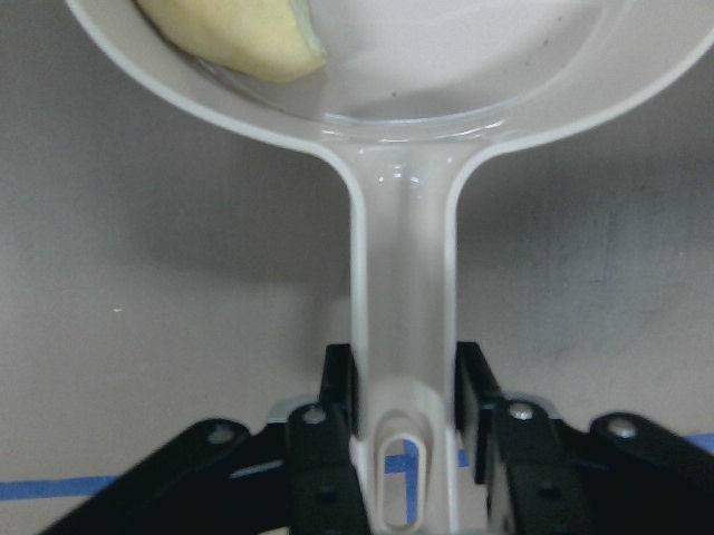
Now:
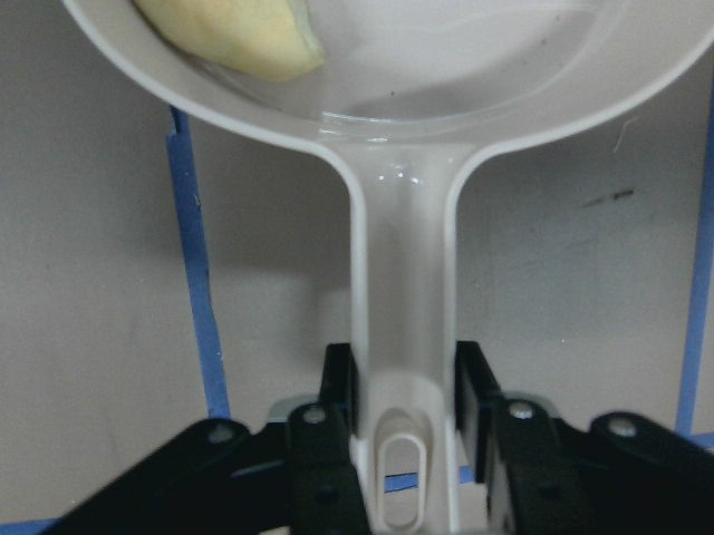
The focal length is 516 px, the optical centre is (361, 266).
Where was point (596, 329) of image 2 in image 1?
out of view
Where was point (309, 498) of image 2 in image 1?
on the gripper
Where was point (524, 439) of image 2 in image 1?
on the gripper
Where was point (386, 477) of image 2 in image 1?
hidden
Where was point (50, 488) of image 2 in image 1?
hidden
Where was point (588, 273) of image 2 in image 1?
out of view
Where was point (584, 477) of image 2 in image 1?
on the gripper
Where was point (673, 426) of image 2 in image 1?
out of view
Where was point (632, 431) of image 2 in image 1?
on the gripper
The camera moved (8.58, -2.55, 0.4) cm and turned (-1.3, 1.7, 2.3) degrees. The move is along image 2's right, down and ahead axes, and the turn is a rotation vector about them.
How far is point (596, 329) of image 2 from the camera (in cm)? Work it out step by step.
Same point in image 1: out of view, so can't triangulate
Depth: about 24.7 cm
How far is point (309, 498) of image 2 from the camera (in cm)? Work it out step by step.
Same point in image 1: it moves with the camera, so can't triangulate
Depth: about 8.2 cm
